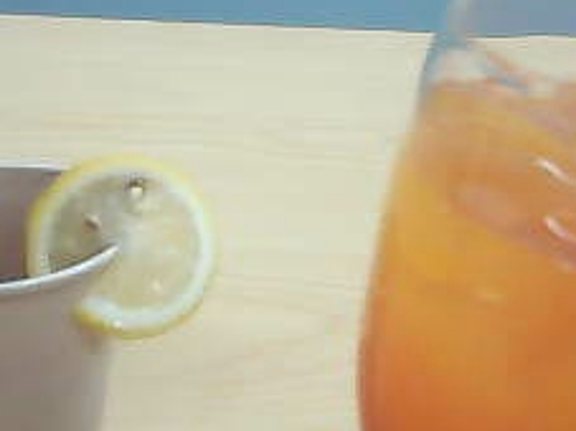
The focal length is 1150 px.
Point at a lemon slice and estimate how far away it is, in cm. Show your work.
Location: (128, 204)
Edge pixels: (59, 176), (192, 308)
Size in the image = √((192 - 59)² + (308 - 176)²) = 187 px
True size ≈ 5.2 cm
Distance = focal length · true size / size in the image = 1150 · 5.2 / 187 = 32.0 cm
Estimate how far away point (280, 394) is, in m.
0.405
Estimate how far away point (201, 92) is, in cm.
66.9
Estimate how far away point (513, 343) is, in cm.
13.5
